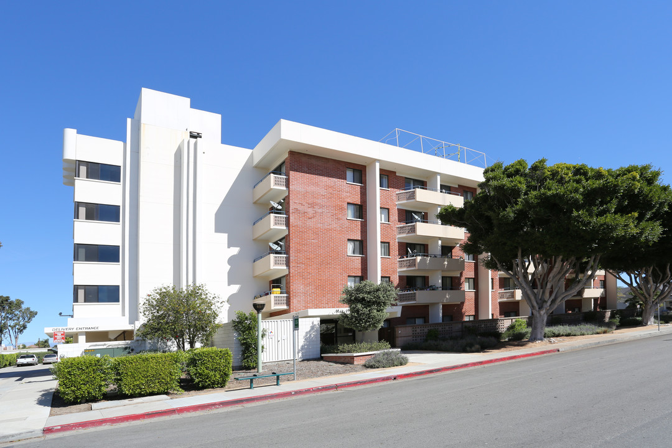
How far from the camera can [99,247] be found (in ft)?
104

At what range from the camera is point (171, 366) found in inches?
639

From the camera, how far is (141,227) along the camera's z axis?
104 feet

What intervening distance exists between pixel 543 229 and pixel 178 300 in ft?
65.4

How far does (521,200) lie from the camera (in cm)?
2653

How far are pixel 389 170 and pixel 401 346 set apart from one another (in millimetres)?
12931

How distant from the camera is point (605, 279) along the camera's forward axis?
5800 centimetres

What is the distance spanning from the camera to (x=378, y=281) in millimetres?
32188

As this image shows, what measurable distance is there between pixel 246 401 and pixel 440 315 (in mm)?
24091

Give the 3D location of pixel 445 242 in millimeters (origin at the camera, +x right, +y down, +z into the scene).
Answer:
(8963, 1498, 38719)

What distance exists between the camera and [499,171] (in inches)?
1112

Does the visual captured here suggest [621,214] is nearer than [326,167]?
Yes

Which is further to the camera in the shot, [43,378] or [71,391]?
[43,378]

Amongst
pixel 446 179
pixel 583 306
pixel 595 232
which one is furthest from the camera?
pixel 583 306

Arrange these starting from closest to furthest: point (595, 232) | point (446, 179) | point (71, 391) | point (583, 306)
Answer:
point (71, 391) → point (595, 232) → point (446, 179) → point (583, 306)

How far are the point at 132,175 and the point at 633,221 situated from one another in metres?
30.8

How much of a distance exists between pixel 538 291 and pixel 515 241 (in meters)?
5.64

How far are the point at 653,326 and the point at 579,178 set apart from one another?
1990cm

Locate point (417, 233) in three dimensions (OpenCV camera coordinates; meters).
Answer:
(6.00, 0.66, 34.78)

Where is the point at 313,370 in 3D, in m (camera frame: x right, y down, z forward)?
(-0.98, 6.50, 21.05)

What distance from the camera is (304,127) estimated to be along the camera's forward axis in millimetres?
30500

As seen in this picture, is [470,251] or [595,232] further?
[470,251]

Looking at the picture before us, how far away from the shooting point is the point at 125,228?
31.9 m
